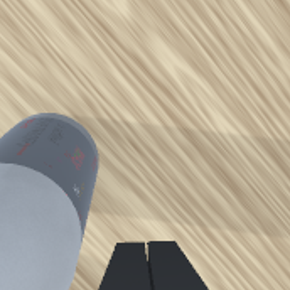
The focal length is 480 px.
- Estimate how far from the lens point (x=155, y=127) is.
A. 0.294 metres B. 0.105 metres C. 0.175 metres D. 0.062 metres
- A. 0.294 metres
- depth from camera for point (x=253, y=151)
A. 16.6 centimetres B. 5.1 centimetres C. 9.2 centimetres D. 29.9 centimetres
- D. 29.9 centimetres
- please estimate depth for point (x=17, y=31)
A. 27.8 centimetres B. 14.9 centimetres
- A. 27.8 centimetres
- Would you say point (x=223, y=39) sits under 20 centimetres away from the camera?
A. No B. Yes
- A. No
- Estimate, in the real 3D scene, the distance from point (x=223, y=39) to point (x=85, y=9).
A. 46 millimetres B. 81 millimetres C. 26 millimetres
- B. 81 millimetres
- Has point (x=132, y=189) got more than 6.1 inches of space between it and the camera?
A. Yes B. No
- A. Yes
